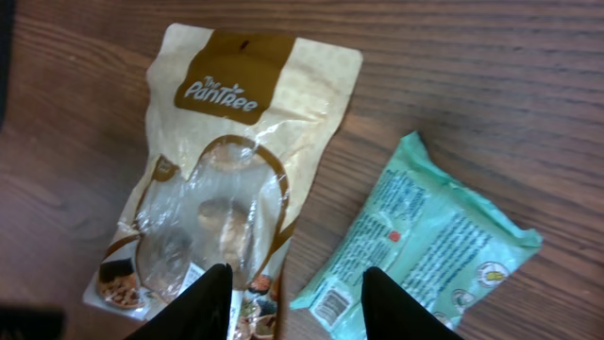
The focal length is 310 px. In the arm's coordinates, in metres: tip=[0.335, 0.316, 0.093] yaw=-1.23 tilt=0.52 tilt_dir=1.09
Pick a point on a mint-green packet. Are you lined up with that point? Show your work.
Mint-green packet: at (430, 232)
Where the gripper would land: (352, 225)
Gap right in the image ≈ 0.039 m
Gap up in the image ≈ 0.002 m
Image right, in the arm's axes = (cos(yaw), sin(yaw)) = (cos(-1.23), sin(-1.23)) = (0.334, -0.942)
Image up, in the arm's axes = (-sin(yaw), cos(yaw)) = (0.942, 0.334)
Move = gap right · image right + gap up · image up = 0.039 · (0.334, -0.942) + 0.002 · (0.942, 0.334) = (0.015, -0.036) m
Goal = tip + move = (0.335, 0.316) + (0.015, -0.036) = (0.350, 0.280) m
Length of the move = √(0.015² + (-0.036)²) = 0.039 m
Lined up (within 0.02 m)? 0.039 ≥ 0.02, so no
